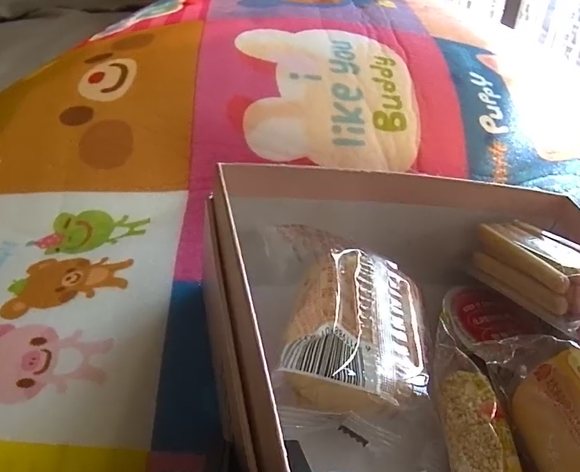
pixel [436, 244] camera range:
0.24 metres
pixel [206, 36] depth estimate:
0.39 metres
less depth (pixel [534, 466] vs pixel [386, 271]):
pixel [534, 466]
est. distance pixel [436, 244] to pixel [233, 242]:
0.12 metres
